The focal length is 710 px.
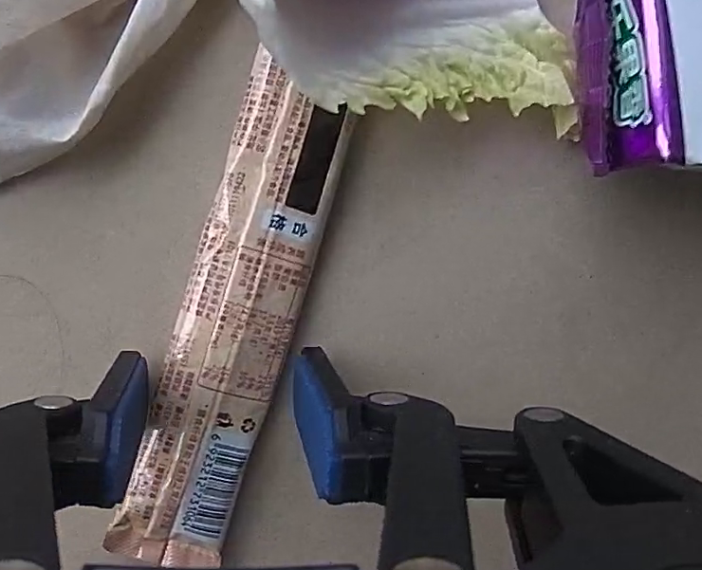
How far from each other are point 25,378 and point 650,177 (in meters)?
0.160

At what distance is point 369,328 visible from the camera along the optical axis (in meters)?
0.162

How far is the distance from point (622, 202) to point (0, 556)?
15.7 cm

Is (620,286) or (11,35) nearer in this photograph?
(11,35)

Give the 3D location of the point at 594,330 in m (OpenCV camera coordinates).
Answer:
(0.061, 0.012, 0.171)

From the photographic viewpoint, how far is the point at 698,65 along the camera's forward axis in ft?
0.423

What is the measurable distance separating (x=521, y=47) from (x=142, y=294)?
10.4 centimetres

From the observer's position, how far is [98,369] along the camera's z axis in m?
0.151

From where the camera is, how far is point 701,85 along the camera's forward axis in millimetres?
129

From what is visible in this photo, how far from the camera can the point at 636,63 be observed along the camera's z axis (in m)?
0.134

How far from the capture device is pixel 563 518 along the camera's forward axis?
74 millimetres

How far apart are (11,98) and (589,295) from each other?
5.65 inches

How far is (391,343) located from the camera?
0.533ft

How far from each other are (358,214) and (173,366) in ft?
0.174

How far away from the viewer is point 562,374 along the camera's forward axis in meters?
0.170

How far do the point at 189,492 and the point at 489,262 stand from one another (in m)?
0.087

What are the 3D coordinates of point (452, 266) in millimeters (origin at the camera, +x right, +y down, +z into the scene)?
(24, -4, 164)

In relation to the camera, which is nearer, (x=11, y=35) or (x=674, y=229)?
(x=11, y=35)

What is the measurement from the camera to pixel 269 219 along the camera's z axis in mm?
152

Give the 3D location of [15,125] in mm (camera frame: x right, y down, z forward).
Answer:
(-74, -34, 142)
